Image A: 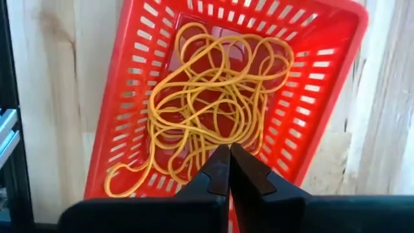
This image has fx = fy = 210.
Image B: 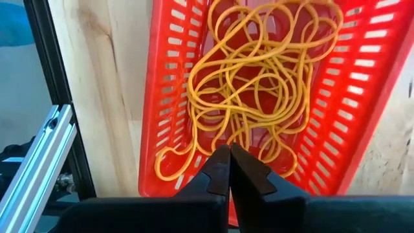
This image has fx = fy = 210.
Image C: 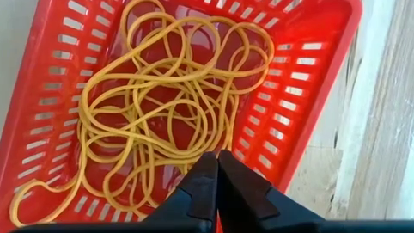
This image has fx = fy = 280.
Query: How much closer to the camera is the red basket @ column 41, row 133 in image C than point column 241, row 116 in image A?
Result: 0.031m
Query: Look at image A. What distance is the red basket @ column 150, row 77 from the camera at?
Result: ~0.141m
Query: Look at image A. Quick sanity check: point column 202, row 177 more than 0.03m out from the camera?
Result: Yes
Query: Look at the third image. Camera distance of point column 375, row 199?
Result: ~0.187m
